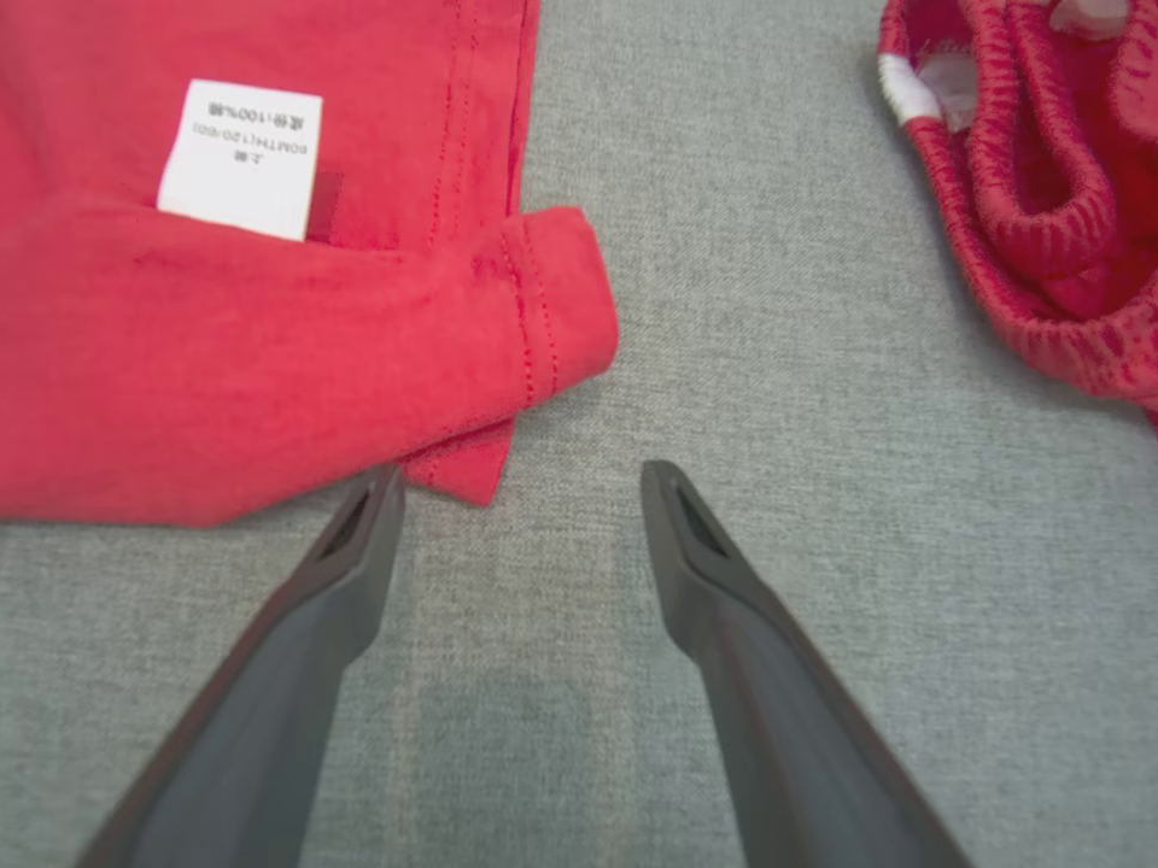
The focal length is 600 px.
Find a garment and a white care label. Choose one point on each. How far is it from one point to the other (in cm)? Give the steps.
Garment: at (30, 351), depth ≈ 10.8 cm
White care label: at (239, 170), depth ≈ 11.6 cm
Offset across the image ≈ 5.1 cm
Depth offset = 11.6 - 10.8 = 0.8 cm
Total distance = √(offset across the image² + depth offset²) = √(5.1² + 0.8²) = 5.2 cm
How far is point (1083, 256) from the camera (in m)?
0.13
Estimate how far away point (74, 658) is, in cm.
11.0
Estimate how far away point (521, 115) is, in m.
0.15
